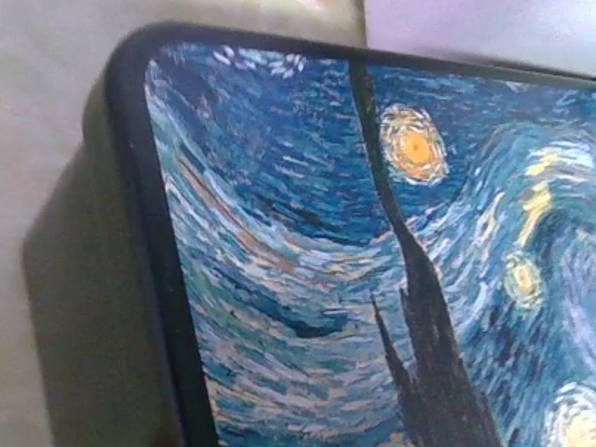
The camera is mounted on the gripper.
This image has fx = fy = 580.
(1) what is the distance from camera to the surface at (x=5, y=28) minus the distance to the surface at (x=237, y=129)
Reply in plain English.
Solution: The depth gap between the surface at (x=237, y=129) and the farther surface at (x=5, y=28) is 7.3 cm.
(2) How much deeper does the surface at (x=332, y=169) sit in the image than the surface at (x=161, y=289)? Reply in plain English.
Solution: How much farther the surface at (x=332, y=169) is than the surface at (x=161, y=289) from the camera: 2.4 cm.
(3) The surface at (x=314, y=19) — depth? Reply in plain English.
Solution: The surface at (x=314, y=19) has a depth from the camera of 24.4 cm.
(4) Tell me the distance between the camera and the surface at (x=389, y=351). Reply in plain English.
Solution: In camera coordinates, the surface at (x=389, y=351) has a depth of 9.6 cm.
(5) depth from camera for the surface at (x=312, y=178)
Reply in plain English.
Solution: The image puts the surface at (x=312, y=178) at a depth of 9.8 cm.
